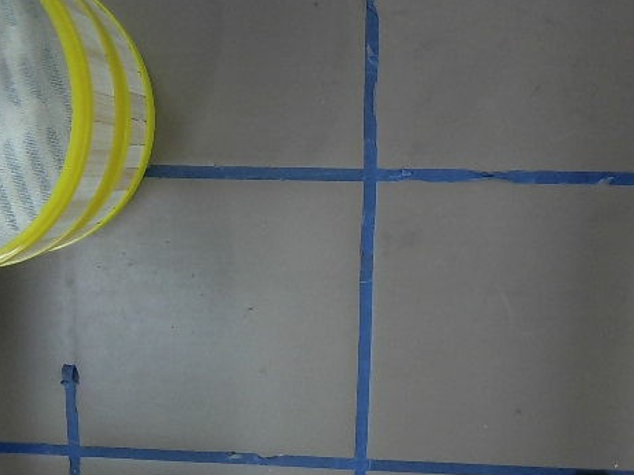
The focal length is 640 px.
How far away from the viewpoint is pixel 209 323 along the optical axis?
518 millimetres

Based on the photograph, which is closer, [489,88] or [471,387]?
[489,88]

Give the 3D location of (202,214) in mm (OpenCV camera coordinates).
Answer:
(-91, -18, 508)

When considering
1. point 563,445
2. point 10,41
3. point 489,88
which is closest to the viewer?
point 10,41

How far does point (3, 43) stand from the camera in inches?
16.45

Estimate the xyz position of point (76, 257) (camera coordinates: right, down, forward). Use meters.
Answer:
(-0.195, 0.016, 0.521)

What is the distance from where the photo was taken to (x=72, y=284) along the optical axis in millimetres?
524

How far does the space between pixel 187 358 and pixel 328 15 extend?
0.957 ft

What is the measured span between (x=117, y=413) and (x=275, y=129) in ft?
0.887

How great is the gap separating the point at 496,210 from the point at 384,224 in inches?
3.33

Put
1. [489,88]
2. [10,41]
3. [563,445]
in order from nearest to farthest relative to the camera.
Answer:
[10,41], [489,88], [563,445]

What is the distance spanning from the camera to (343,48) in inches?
18.99

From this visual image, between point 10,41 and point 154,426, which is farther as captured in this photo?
point 154,426

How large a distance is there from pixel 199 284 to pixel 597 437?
341 mm

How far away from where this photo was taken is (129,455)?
0.537m

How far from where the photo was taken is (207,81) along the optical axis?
495 mm

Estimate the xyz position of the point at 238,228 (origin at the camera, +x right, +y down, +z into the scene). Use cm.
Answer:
(-6.2, -0.7, 50.7)

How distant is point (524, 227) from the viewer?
0.483 meters

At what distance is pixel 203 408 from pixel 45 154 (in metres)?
0.237

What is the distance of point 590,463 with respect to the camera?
50.4cm

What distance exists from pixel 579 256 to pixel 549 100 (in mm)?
119

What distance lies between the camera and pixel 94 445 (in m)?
0.539

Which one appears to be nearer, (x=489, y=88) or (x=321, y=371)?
(x=489, y=88)
